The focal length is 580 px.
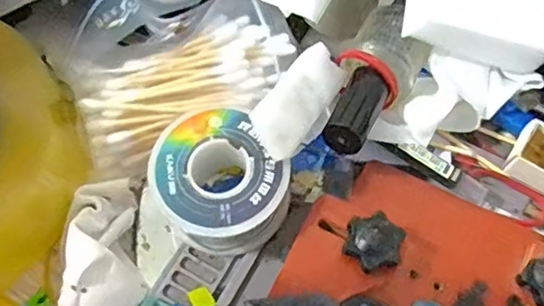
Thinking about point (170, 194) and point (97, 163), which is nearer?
point (170, 194)

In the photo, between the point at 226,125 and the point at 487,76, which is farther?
the point at 487,76

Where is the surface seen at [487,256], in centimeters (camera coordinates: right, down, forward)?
(8.7, 4.2, 23.5)

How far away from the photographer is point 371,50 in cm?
24.8

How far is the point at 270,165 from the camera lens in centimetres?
22.5

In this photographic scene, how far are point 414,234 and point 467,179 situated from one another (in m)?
0.033

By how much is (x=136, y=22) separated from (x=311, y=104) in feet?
0.252

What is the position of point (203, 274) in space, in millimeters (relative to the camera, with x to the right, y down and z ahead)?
(-29, 51, 242)

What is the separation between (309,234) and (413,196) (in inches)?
1.93

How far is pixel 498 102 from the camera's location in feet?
0.840

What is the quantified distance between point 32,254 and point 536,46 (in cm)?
22.4

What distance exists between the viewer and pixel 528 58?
242mm

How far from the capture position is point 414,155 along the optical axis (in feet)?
0.813

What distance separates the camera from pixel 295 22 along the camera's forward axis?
0.253m

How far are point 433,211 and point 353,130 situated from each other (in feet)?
0.166

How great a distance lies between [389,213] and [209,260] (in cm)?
7.8

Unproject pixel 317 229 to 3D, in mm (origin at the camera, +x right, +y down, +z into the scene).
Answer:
(18, 31, 234)

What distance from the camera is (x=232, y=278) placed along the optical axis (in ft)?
0.780

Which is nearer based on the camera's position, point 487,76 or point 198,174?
point 198,174

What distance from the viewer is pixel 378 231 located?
221 millimetres

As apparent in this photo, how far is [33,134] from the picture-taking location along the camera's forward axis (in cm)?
22.0
